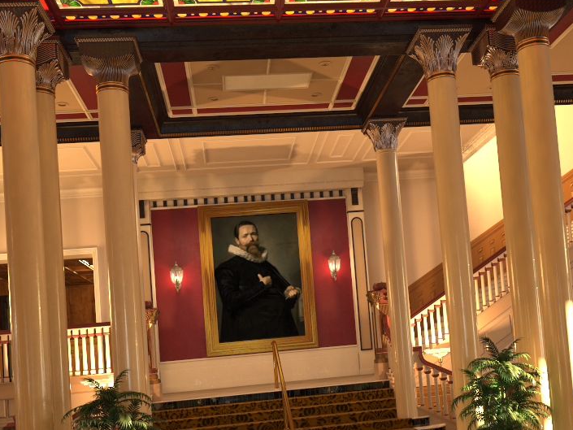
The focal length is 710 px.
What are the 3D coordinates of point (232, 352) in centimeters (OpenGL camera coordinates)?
(-117, -311, -1584)

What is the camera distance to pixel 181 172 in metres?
15.9

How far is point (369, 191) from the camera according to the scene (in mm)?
17125

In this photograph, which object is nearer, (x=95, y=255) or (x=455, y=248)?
(x=455, y=248)

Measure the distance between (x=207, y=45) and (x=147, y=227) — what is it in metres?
7.94

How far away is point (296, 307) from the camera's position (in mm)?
16169

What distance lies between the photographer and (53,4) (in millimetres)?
8225

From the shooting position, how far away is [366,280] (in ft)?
53.6

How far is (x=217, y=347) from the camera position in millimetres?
15836

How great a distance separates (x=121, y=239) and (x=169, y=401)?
15.6ft

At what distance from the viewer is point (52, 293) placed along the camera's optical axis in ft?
26.1

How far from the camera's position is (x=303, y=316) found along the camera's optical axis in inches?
635

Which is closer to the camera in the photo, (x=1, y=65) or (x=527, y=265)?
(x=1, y=65)

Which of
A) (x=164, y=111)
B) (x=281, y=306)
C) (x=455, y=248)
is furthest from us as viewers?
(x=281, y=306)

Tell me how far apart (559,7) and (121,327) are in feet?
19.6

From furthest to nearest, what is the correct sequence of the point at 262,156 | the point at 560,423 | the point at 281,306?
the point at 281,306
the point at 262,156
the point at 560,423

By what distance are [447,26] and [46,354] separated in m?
5.86

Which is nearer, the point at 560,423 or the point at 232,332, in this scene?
the point at 560,423

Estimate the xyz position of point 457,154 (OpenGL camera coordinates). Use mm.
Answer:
(2061, 728, -8618)

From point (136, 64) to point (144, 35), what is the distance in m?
0.44

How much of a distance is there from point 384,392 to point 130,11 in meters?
7.22

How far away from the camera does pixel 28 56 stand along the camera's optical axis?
7.67m

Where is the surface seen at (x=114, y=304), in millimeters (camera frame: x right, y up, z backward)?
(-1911, -1011, -7985)
